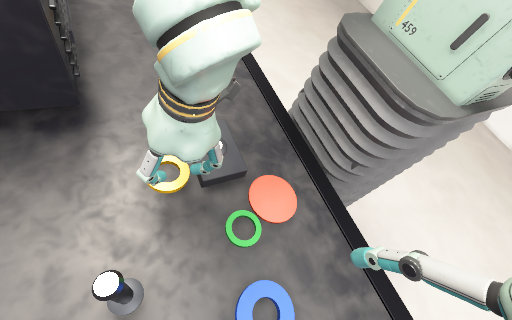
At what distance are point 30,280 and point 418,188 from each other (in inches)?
83.65

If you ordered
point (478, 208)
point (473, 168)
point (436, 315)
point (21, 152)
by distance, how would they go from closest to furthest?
point (21, 152), point (436, 315), point (478, 208), point (473, 168)

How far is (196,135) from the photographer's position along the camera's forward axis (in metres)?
0.263

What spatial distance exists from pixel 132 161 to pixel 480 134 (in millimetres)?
3376

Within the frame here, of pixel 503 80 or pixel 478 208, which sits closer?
pixel 503 80

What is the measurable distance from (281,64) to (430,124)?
6.163ft

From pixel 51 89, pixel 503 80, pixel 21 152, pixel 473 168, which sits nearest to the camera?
pixel 51 89

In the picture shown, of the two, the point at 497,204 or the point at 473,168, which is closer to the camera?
the point at 497,204

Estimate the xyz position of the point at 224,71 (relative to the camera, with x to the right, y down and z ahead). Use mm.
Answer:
(-27, -75, 206)

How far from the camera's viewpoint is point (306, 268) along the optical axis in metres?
0.423

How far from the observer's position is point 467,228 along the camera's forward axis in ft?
5.706

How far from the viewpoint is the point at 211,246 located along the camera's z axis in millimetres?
395

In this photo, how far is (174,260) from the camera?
1.208ft

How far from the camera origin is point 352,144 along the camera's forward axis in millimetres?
544

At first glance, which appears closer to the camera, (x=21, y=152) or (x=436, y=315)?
(x=21, y=152)

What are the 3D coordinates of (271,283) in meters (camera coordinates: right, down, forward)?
(0.024, 0.194, 0.381)

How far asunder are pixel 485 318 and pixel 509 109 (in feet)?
7.424

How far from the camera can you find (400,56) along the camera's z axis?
0.493m

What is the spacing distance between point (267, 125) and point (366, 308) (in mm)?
410

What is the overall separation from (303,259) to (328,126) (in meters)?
0.310

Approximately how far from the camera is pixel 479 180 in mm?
2107

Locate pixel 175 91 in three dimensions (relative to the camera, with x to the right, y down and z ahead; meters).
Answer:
(-0.069, -0.059, 0.209)

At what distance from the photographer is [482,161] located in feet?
7.513
